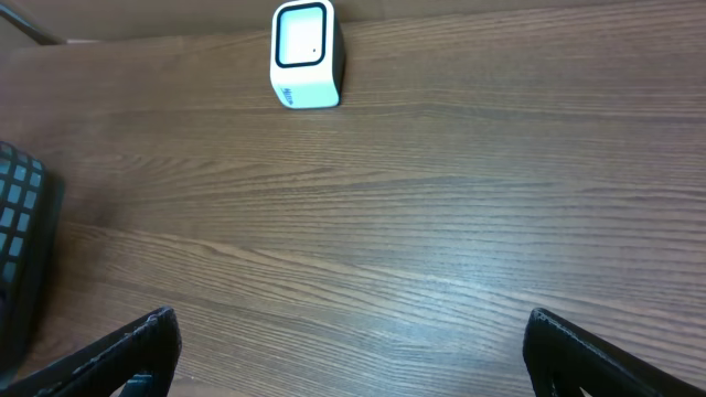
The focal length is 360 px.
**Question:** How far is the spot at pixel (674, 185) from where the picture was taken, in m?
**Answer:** Roughly 0.36 m.

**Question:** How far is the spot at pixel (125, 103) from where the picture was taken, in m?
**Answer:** Roughly 0.64 m.

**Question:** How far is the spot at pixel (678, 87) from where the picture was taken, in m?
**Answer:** Roughly 0.39 m.

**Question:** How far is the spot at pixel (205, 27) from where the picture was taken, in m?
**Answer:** Roughly 0.65 m.

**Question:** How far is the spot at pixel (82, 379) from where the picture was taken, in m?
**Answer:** Roughly 0.06 m.

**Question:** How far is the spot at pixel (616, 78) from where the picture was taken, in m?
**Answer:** Roughly 0.41 m.

